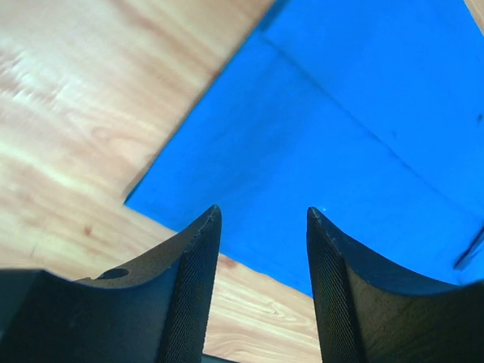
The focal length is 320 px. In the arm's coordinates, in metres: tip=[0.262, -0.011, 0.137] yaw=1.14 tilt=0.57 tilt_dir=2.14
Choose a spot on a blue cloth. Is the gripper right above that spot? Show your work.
Blue cloth: pixel (365, 107)
Spot straight below the gripper: (214, 140)
Gap right in the image ~ 0.141 m
Gap up in the image ~ 0.019 m
Image right, in the arm's axes = (cos(yaw), sin(yaw)) = (cos(1.14), sin(1.14)) = (0.418, 0.909)
Image up, in the arm's axes = (-sin(yaw), cos(yaw)) = (-0.909, 0.418)
Move = gap right * image right + gap up * image up = 0.141 * (0.418, 0.909) + 0.019 * (-0.909, 0.418) = (0.042, 0.136) m
New position = tip + move = (0.262, -0.011) + (0.042, 0.136) = (0.304, 0.125) m
Distance to move = sqrt(0.042**2 + 0.136**2) = 0.142 m
Lined up (within 0.02 m)? 0.142 >= 0.02, so no
